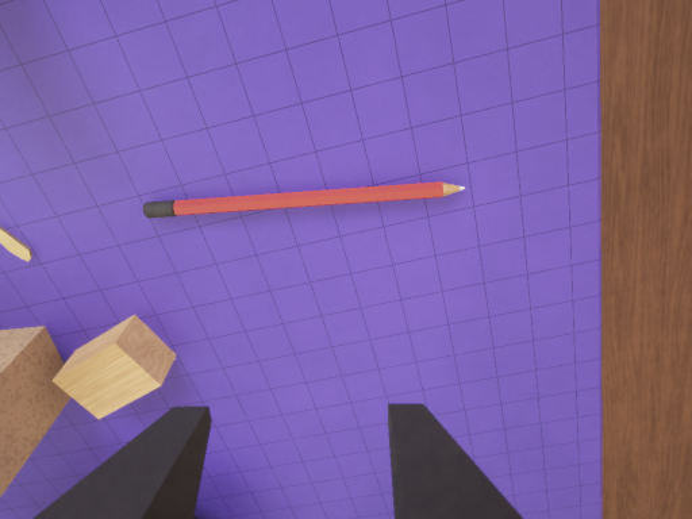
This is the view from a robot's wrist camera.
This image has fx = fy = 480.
Of the pencil at 299,199 and the spot at pixel 669,14, which one is farther from the camera?
1) the spot at pixel 669,14 2) the pencil at 299,199
1
nearer the camera? the block at 116,368 or the spot at pixel 357,91
1) the block at 116,368 2) the spot at pixel 357,91
2
From the pencil at 299,199, how far is the block at 116,368?
1) 4.9 inches 2) 9.9 inches
1
From this vantage point, how far off is the spot at pixel 677,273?
1) 47.5 inches 2) 33.1 inches
1
distance camera the spot at pixel 592,141
1) 16.9 inches 2) 7.9 inches 3) 3.7 inches 4) 1.8 inches
2
Say the depth of the spot at pixel 62,445.
1) 11.7 inches 2) 3.1 inches 3) 6.0 inches
1
